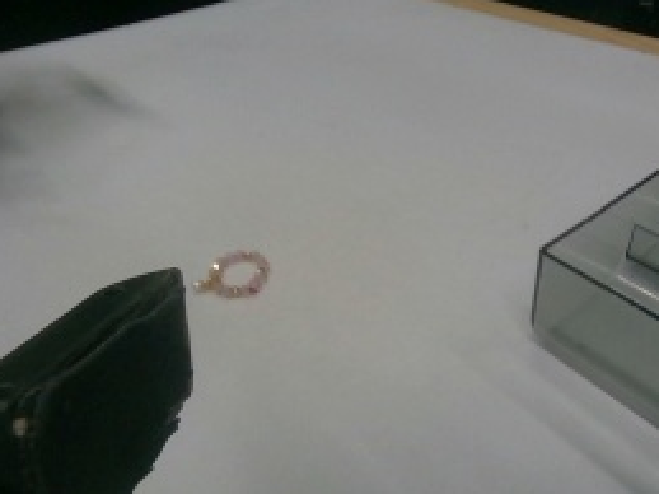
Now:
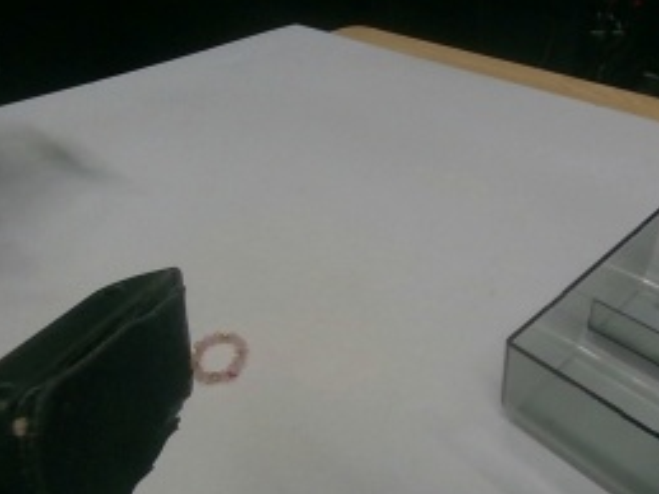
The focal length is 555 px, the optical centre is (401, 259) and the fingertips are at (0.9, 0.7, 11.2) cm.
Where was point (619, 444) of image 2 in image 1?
out of view
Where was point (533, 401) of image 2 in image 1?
[566, 324]
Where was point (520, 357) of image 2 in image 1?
[556, 267]
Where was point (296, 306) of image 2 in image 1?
[321, 230]
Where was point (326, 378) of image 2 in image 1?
[349, 297]
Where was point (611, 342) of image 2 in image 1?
[655, 273]
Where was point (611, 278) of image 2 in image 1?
[656, 205]
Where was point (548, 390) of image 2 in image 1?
[585, 313]
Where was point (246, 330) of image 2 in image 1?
[268, 250]
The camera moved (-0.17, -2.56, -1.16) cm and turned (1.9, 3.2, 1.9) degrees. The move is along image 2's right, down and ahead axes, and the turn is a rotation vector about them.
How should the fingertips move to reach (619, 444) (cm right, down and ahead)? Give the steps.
In image 1: out of view, so can't triangulate
Depth ≈ 16.8 cm
Right of the camera = (x − centre x) × depth / focal length = (619 − 401) × 16.8 / 555 = 6.6 cm
Down from the camera = (y − centre y) × depth / focal length = (444 − 259) × 16.8 / 555 = 5.6 cm
From the fingertips = (right, down, depth) − fingertips = (6.6, 5.6, 16.8) − (0.9, 0.7, 11.2) = (5.7, 4.9, 5.6) cm
Between the fingers? no
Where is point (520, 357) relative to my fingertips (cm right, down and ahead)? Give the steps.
In image 1: (556, 267)
Lens distortion: small
With the camera's turn undone = (556, 267) rotated by (-1.9, -3.2, -1.9) degrees = (524, 281)
Parallax in y = 281 − 357 = -76 px
Pixels from centre = 281 − 259 = 22 px
Depth = (focal length × move down − pixels from centre × move ahead) / parallax = (555 × (-2.56) − 22 × (-1.16)) / (-76) = (-1420.8 − (-25.52)) / (-76) = -1395.28 / (-76) = 18.4 cm
Right of the camera = (x − centre x) × depth / focal length = (520 − 401) × 18.4 / 555 = 3.9 cm
Down from the camera = (y − centre y) × depth / focal length = (357 − 259) × 18.4 / 555 = 3.2 cm
From the fingertips = (right, down, depth) − fingertips = (3.9, 3.2, 18.4) − (0.9, 0.7, 11.2) = (3.0, 2.5, 7.2) cm
Between the fingers? no
